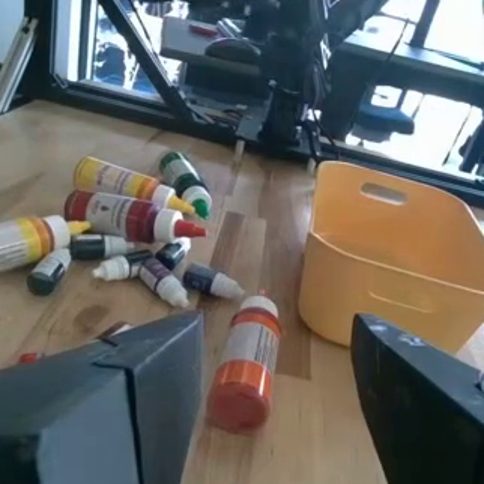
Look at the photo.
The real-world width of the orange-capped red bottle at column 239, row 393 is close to 3.0 cm.
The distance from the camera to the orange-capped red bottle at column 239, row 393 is 25.7 cm.
